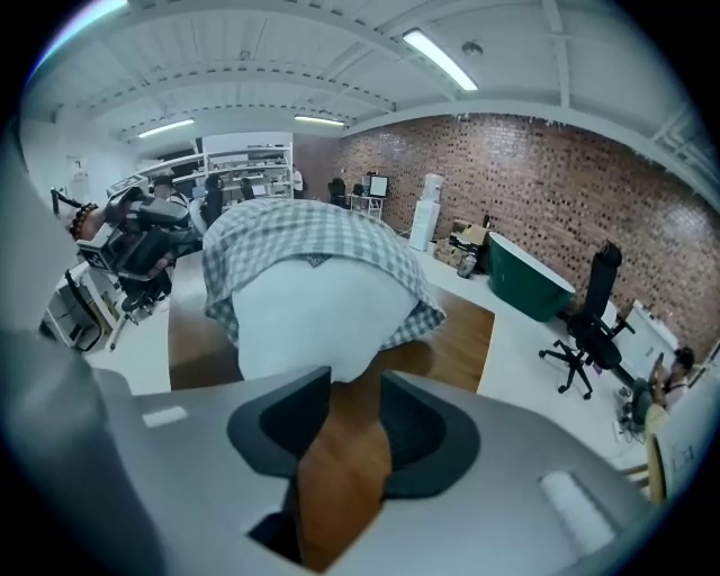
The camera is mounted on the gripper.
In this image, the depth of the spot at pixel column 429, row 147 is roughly 259.8 cm.
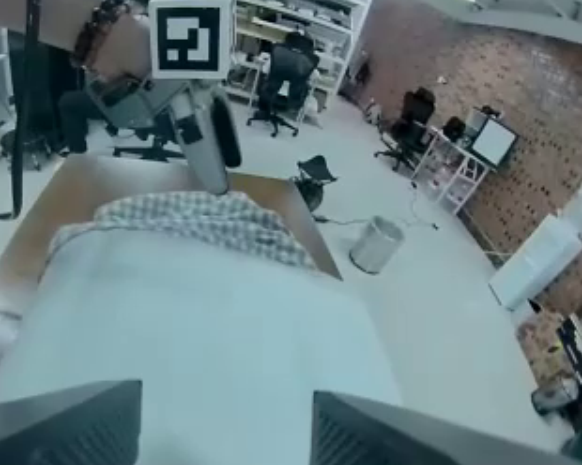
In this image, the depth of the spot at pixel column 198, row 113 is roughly 23.5 cm.
